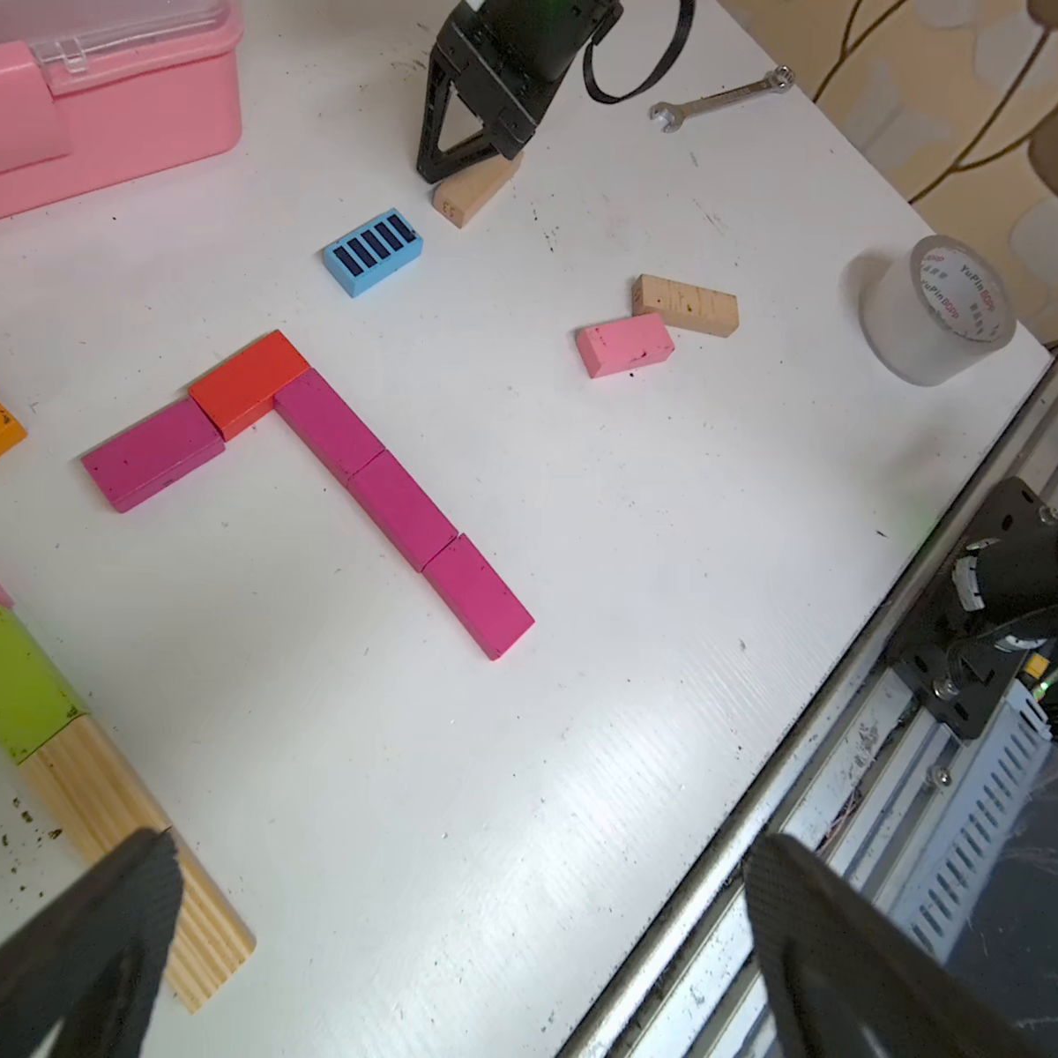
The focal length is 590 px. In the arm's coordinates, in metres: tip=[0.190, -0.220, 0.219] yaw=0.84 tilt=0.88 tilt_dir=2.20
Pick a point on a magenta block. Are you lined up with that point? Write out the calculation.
Magenta block: pixel (148, 457)
Spot straight below the gripper: (364, 810)
Error right in the picture: about -0.116 m
Error up in the picture: about 0.151 m
Picture right, in the arm's axes = (cos(yaw), sin(yaw)) = (cos(0.84), sin(0.84)) = (0.667, 0.745)
Picture up, in the arm's axes = (-sin(yaw), cos(yaw)) = (-0.745, 0.667)
Move = error right * picture right + error up * picture up = -0.116 * (0.667, 0.745) + 0.151 * (-0.745, 0.667) = (-0.190, 0.014) m
New position = tip + move = (0.190, -0.220) + (-0.190, 0.014) = (0.000, -0.206) m
Length of the move = sqrt((-0.190)^2 + 0.014^2) = 0.191 m
Lined up (within 0.02 m)? 0.191 >= 0.02, so no
